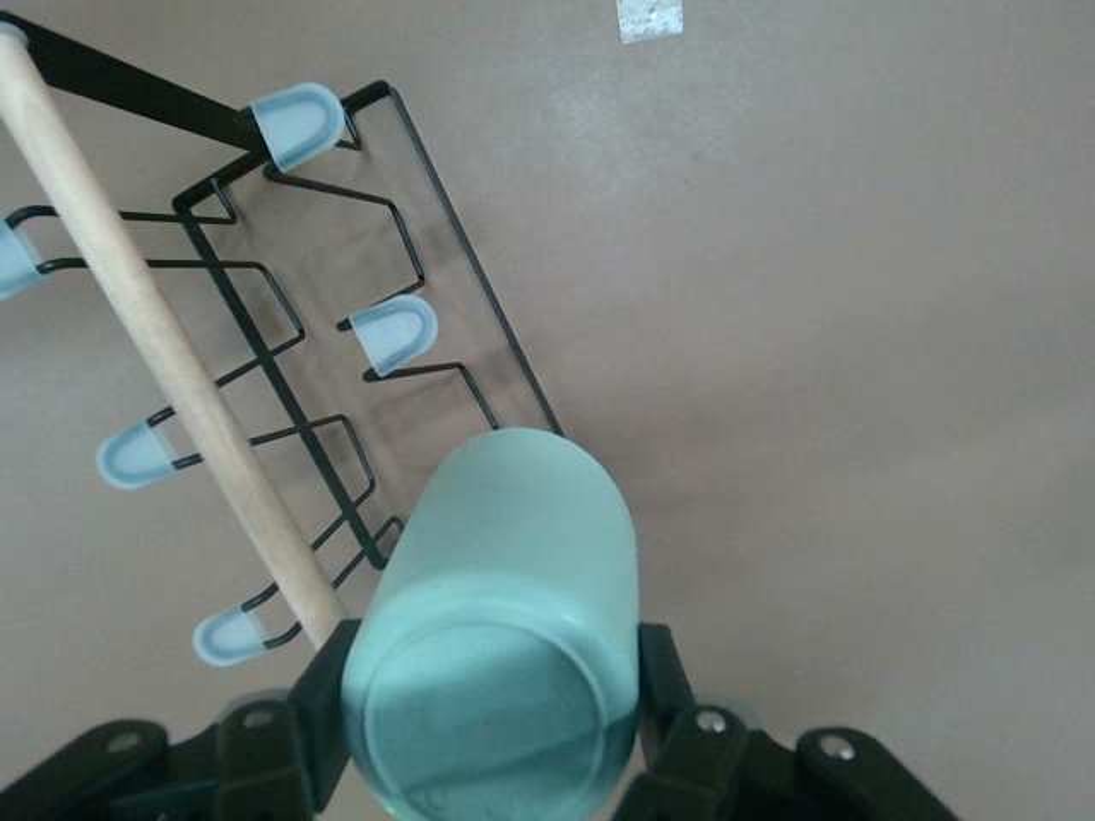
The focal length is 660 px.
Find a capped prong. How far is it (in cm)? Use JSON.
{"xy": [389, 330], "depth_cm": 20.7}
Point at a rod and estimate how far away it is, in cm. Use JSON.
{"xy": [161, 342], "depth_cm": 18.4}
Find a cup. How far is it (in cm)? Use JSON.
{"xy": [495, 618], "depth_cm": 11.4}
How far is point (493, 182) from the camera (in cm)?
33.7
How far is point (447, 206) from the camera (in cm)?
34.1
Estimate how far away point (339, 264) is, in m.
0.352
